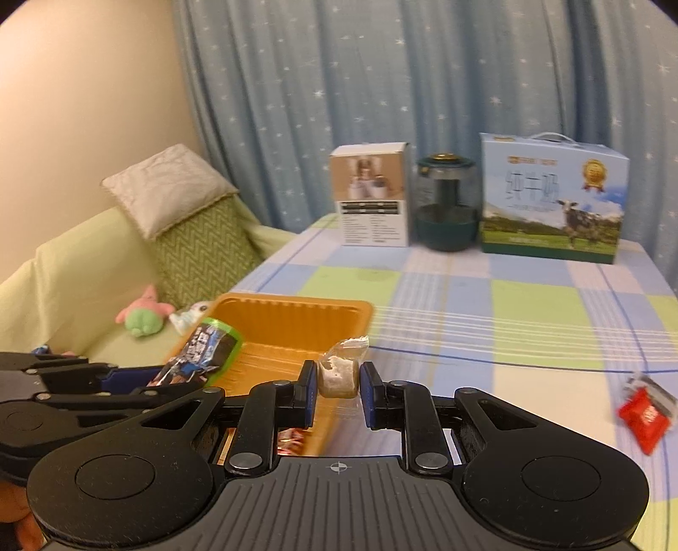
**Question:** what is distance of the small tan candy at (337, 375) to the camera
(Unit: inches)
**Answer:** 5.3 inches

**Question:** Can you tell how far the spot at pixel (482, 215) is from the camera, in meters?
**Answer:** 0.507 meters

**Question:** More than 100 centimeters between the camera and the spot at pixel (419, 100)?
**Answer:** no

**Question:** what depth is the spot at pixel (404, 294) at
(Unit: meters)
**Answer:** 0.465 meters

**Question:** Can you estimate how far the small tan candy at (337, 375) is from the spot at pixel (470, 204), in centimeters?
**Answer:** 47.1 centimeters

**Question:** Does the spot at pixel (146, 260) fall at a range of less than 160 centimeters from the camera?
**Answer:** yes

